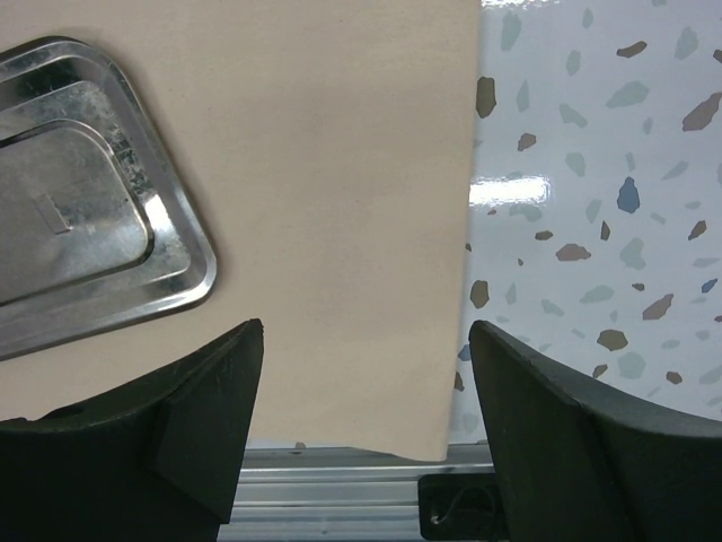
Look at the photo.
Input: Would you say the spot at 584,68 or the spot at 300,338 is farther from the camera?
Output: The spot at 300,338.
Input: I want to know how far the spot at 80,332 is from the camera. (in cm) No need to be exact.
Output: 31 centimeters.
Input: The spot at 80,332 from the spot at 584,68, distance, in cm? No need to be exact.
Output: 36 centimeters.
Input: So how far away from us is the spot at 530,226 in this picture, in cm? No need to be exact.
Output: 27 centimeters.
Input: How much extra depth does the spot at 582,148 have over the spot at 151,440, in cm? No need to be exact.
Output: 17 centimeters.
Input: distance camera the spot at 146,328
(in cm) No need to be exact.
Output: 31 centimeters.
